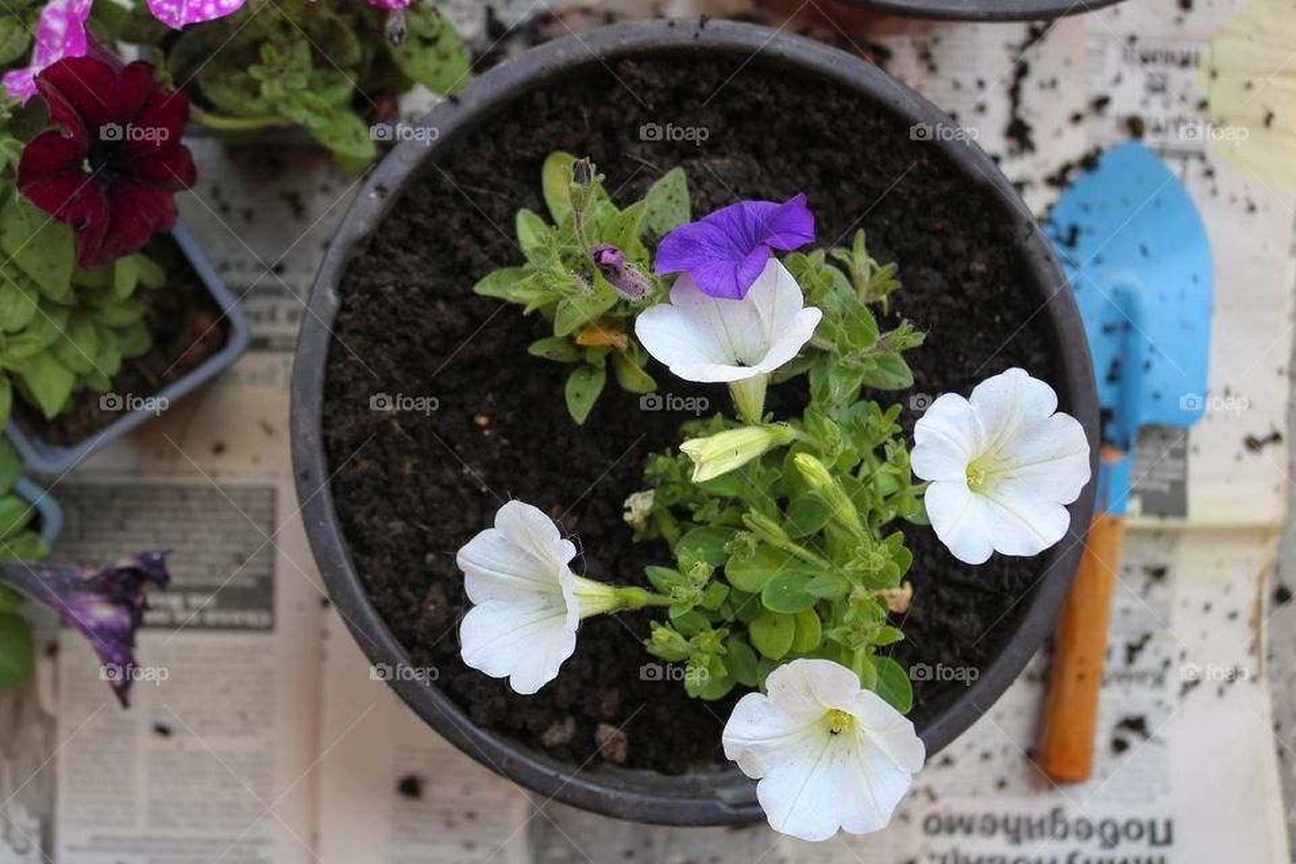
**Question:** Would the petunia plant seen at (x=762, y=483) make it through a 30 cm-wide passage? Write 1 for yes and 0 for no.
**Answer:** 1

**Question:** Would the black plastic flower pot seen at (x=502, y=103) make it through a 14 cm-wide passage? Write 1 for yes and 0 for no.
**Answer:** 0

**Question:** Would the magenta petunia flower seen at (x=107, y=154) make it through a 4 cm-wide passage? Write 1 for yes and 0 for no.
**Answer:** 0

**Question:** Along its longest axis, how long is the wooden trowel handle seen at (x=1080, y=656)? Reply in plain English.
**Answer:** At full length, the wooden trowel handle seen at (x=1080, y=656) measures close to 11.3 cm.

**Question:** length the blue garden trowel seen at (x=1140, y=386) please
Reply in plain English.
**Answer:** The overall length of the blue garden trowel seen at (x=1140, y=386) works out to 26.6 cm.

